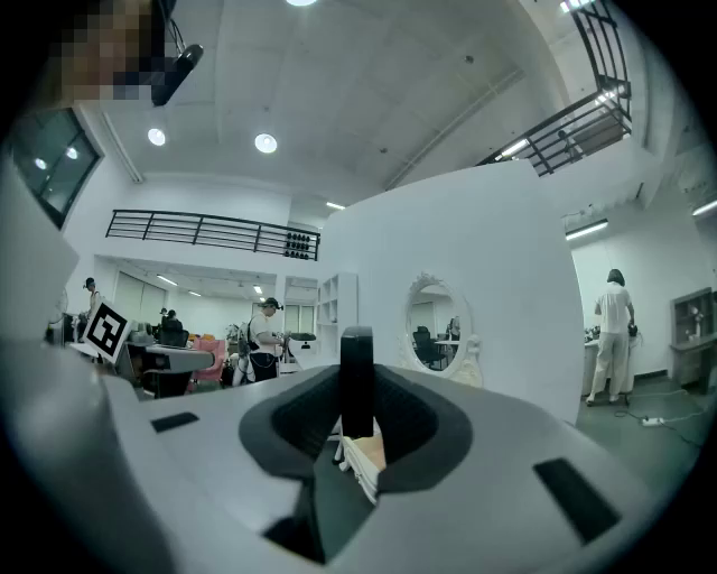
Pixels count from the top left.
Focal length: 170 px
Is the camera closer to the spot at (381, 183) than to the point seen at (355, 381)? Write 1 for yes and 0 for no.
0

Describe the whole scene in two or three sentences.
A fisheye view past a grey and black gripper shows a large white indoor space with a high ceiling and black-railed upper level. Several people are around the room, including one in white clothes standing on the right with their back to the camera. Desks, a white shelf unit and some pink seating-like shapes are visible in the background.

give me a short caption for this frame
Fisheye gripper view of a busy white workspace

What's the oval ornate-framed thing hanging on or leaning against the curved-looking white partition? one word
Mirror

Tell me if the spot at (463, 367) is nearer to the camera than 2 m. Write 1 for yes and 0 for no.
1

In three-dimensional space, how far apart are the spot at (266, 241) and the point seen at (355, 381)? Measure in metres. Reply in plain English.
~4.53 m

